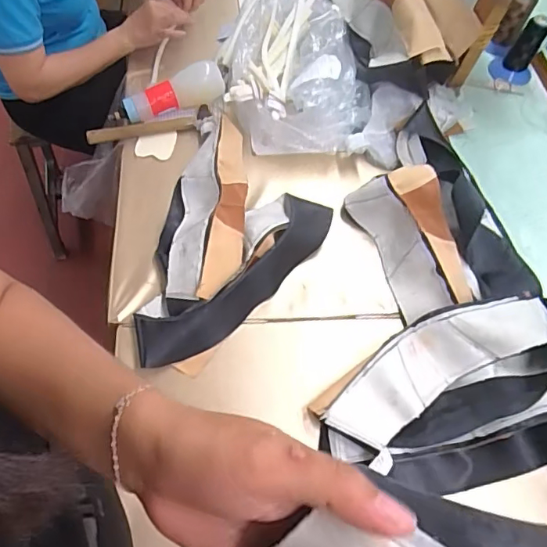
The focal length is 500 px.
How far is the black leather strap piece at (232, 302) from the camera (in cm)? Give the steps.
Edges: (139, 365), (331, 208)
True size across the view ≈ 34.4 cm
Size in pixels = √((331 − 139)² + (365 − 208)²) = 248 px
Depth = focal length × true size / size in pixels = 500 × 34.4 / 248 = 69.4 cm
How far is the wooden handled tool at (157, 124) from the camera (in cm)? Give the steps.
Edges: (88, 141), (212, 115)
True size across the view ≈ 21.7 cm
Size in pixels = √((212 − 88)² + (141 − 115)²) = 127 px
Depth = focal length × true size / size in pixels = 500 × 21.7 / 127 = 85.4 cm
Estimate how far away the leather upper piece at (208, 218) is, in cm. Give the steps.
Edges: (220, 114), (208, 300)
True size across the view ≈ 27.8 cm
Size in pixels = √((220 − 208)² + (300 − 114)²) = 186 px
Depth = focal length × true size / size in pixels = 500 × 27.8 / 186 = 74.7 cm
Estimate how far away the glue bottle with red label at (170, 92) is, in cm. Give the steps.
Edges: (113, 114), (225, 87)
True size across the view ≈ 20.0 cm
Size in pixels = √((225 − 113)² + (114 − 87)²) = 115 px
Depth = focal length × true size / size in pixels = 500 × 20.0 / 115 = 87.0 cm
